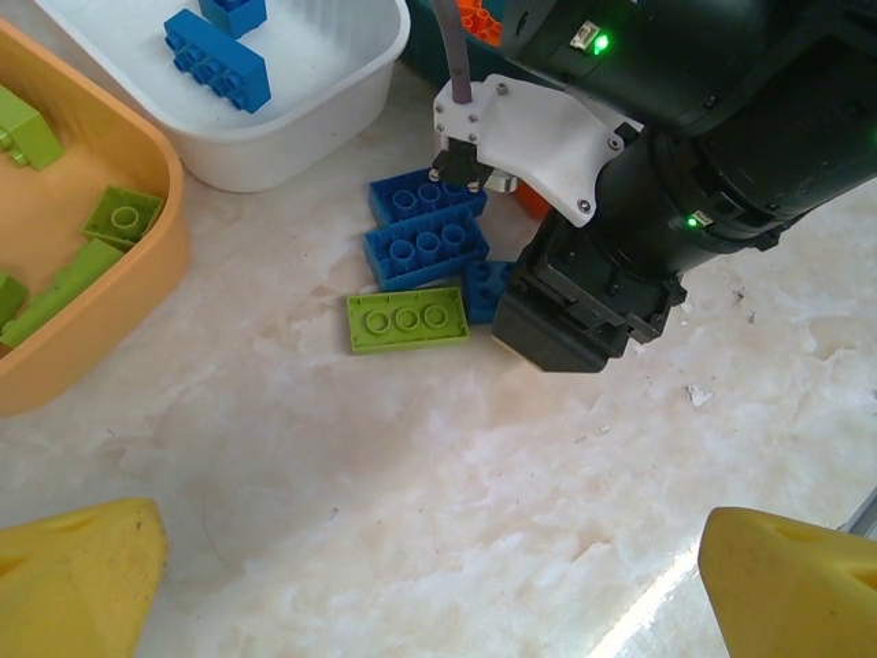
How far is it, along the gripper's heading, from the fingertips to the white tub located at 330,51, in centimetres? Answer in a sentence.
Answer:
Only counting the approach direction, the white tub located at 330,51 is forward of the fingertip plane by 35.0 cm.
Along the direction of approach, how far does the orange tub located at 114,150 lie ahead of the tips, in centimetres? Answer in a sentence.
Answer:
The axial distance from the jaws to the orange tub located at 114,150 is 23.5 cm.
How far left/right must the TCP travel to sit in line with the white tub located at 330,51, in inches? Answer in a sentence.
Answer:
The left/right displacement of the white tub located at 330,51 relative to the tool tip is 2.8 in to the left.
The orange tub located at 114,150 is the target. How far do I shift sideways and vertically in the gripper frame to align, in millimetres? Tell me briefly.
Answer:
Move 174 mm to the left and 34 mm up.
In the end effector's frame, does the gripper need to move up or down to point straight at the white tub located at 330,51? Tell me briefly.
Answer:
Move the gripper up.
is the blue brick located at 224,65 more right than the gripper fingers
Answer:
No
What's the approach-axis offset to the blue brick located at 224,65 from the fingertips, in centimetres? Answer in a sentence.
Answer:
Projected onto the approach axis, the distance from the fingertips to the blue brick located at 224,65 comes to 28.8 cm.
